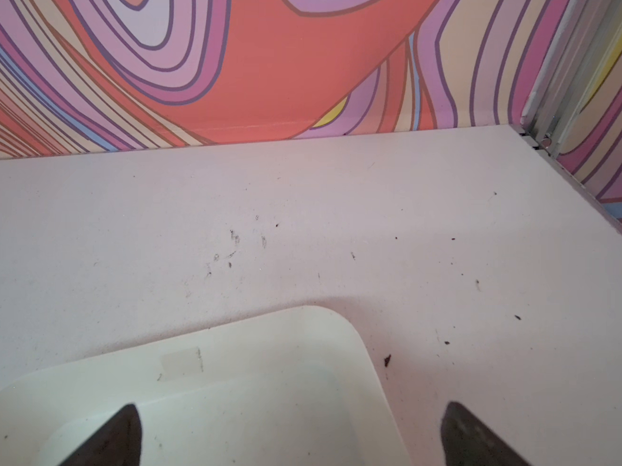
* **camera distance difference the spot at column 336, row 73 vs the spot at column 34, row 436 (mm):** 226
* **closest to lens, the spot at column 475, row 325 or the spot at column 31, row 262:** spot at column 475, row 325
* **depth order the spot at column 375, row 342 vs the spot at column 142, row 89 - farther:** spot at column 142, row 89
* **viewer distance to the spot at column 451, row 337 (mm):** 203
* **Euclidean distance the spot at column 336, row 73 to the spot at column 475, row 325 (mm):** 295
